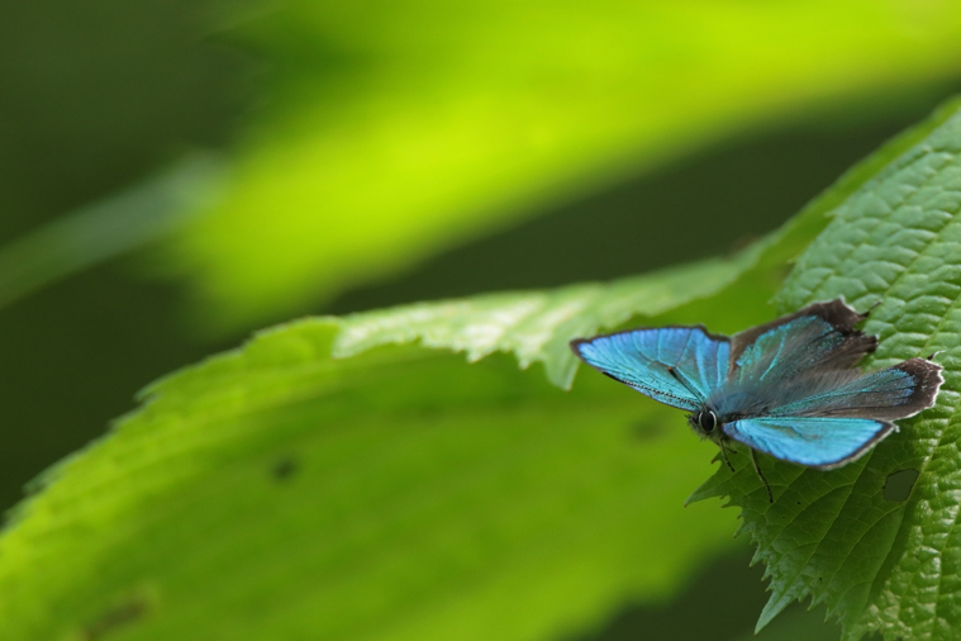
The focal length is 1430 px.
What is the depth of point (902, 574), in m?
0.12
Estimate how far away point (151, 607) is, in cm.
18.0
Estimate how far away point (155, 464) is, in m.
0.16
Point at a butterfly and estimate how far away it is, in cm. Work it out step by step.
Position in the image: (772, 384)
Opposite edges: (574, 350), (931, 402)
Span in pixels = sqrt((931 - 574)^2 + (402 - 350)^2) = 361 px
True span: about 3.4 cm
Depth = focal length * true span / span in pixels = 1430 * 3.4 / 361 = 13.5 cm
